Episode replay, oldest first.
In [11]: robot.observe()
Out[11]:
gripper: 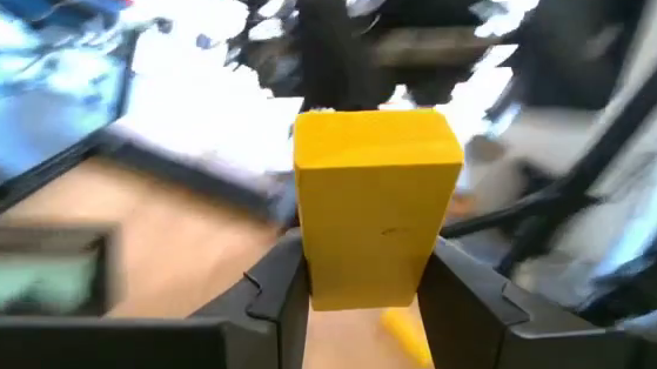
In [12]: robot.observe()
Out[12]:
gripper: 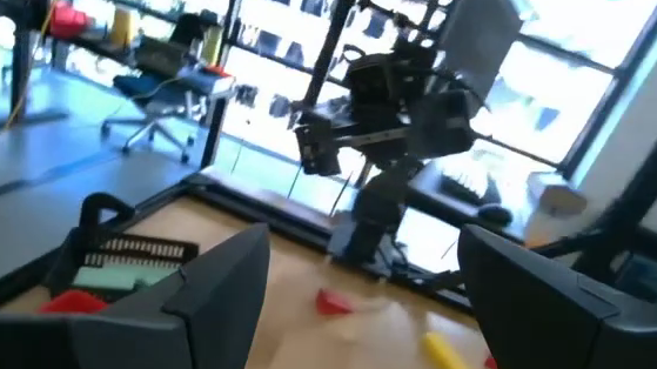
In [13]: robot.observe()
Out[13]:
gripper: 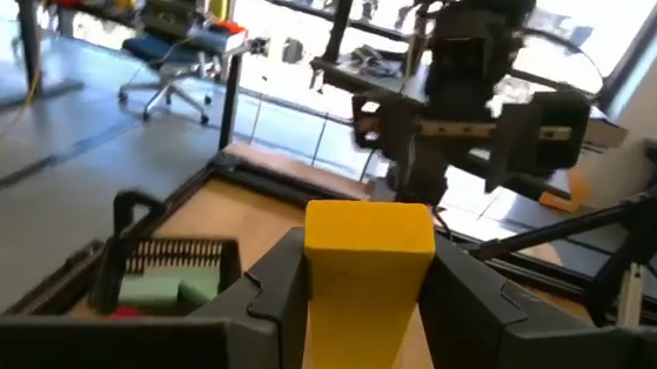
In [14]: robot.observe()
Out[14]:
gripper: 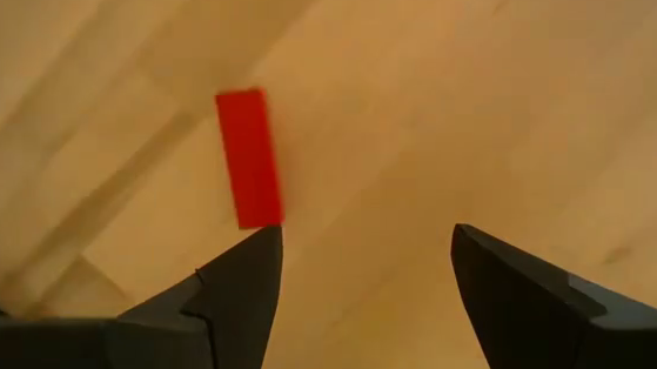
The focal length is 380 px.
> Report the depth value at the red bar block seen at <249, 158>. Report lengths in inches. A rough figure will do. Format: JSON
{"answer_in": 9}
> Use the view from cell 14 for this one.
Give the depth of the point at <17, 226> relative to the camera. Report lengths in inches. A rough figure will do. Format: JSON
{"answer_in": 9}
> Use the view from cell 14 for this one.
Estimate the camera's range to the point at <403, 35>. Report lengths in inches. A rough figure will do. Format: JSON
{"answer_in": 9}
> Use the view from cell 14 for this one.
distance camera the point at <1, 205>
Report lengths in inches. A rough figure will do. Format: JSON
{"answer_in": 9}
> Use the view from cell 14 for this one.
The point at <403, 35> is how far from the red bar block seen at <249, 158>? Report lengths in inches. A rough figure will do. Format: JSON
{"answer_in": 5}
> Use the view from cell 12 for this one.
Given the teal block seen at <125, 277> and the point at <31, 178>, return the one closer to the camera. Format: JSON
{"answer": "teal block seen at <125, 277>"}
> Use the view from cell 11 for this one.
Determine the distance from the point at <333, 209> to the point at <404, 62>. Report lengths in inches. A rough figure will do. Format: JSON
{"answer_in": 6}
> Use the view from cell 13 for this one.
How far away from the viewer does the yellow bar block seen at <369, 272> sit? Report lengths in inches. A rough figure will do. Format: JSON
{"answer_in": 4}
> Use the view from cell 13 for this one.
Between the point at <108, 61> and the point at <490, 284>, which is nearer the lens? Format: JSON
{"answer": "point at <490, 284>"}
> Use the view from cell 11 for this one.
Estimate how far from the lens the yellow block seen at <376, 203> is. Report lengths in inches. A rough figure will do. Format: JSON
{"answer_in": 3}
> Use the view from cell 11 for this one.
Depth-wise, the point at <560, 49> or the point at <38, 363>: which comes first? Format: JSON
{"answer": "point at <38, 363>"}
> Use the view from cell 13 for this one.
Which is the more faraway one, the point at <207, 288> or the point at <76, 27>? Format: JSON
{"answer": "point at <76, 27>"}
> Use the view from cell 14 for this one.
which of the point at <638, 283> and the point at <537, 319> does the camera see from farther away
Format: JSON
{"answer": "point at <638, 283>"}
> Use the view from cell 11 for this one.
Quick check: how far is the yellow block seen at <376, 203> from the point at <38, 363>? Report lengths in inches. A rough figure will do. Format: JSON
{"answer_in": 2}
